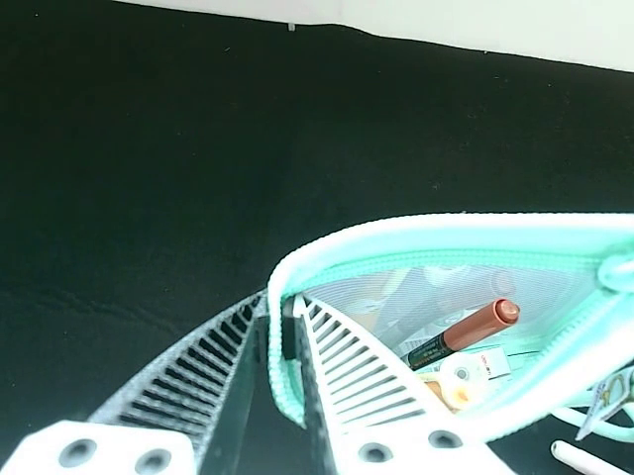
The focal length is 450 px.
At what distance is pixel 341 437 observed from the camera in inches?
3.10

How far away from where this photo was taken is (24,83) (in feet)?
1.072

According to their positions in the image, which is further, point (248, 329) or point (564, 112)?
point (564, 112)

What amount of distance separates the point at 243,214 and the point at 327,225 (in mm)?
59

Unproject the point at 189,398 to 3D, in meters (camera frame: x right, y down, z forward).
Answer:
(-0.023, 0.033, 0.090)

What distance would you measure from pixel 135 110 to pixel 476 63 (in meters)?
0.258

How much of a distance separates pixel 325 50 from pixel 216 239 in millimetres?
166

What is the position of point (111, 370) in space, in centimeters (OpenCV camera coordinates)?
(-12.0, 8.6, 27.9)

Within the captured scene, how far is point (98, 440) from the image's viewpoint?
0.072 m

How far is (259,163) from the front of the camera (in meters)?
0.317

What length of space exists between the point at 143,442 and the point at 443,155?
1.001 feet

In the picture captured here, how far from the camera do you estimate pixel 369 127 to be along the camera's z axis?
333 mm

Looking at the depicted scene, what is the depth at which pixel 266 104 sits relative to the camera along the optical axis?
1.083ft

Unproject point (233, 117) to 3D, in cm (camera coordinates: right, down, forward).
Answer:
(-5.3, -8.3, 32.5)

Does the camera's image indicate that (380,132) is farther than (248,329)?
Yes

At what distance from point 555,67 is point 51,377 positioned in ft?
1.373

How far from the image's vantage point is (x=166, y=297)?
0.288m

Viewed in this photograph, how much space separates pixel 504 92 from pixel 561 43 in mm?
67

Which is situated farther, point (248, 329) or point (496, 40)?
point (496, 40)

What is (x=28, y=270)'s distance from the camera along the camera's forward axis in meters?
0.290

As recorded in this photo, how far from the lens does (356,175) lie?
324mm
